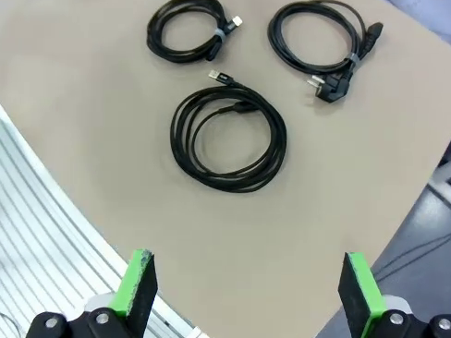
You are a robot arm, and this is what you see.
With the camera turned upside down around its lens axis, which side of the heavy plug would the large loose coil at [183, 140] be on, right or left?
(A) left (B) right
B

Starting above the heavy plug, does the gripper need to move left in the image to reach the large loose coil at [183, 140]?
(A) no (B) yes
B

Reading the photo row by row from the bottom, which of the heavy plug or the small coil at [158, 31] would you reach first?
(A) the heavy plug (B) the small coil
A

